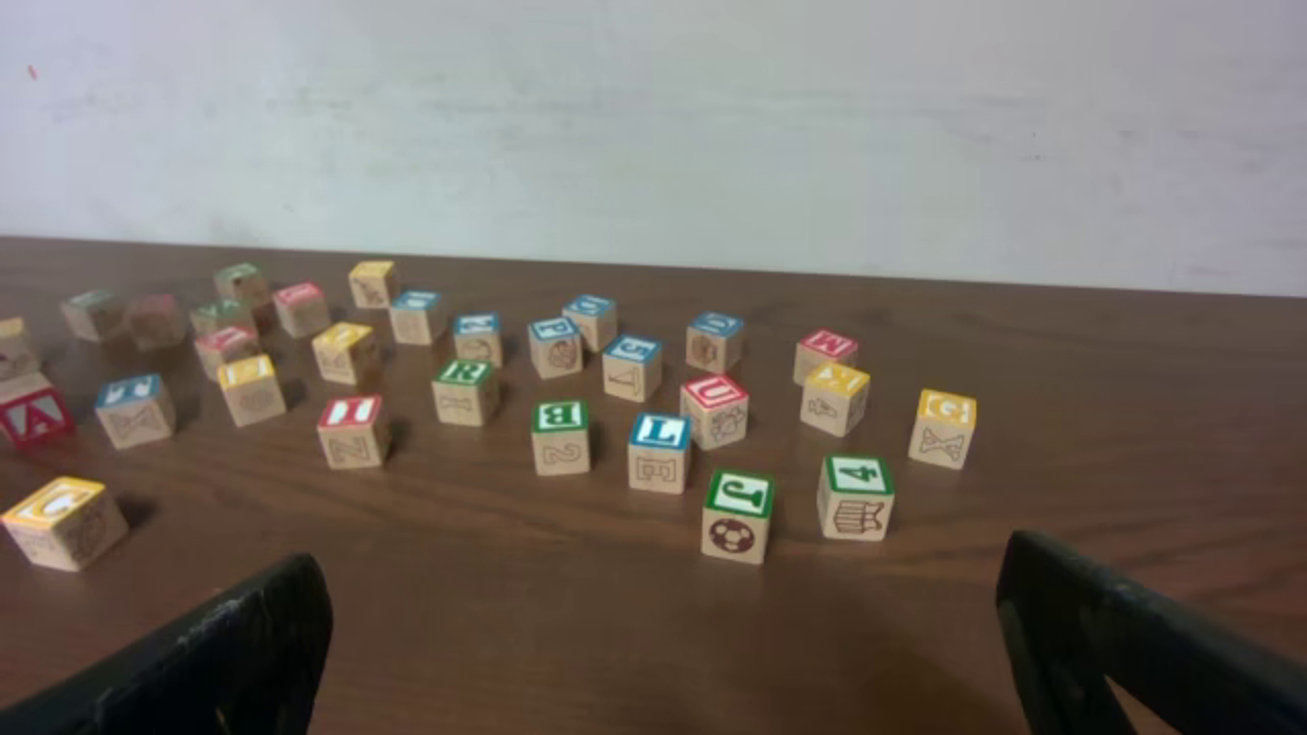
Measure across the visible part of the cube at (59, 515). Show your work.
True size ≈ 4.3 cm
Edges: (42, 488), (90, 561)
Size in the image = sqrt((90 - 42)^2 + (561 - 488)^2) = 87 px
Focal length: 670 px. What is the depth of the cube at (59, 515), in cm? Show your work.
Depth = focal length * true size / size in the image = 670 * 4.3 / 87 = 33.1 cm
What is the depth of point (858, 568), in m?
0.31
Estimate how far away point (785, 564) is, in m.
0.32
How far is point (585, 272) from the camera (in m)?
0.61
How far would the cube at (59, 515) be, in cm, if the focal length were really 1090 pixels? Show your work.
Depth = focal length * true size / size in the image = 1090 * 4.3 / 87 = 53.9 cm
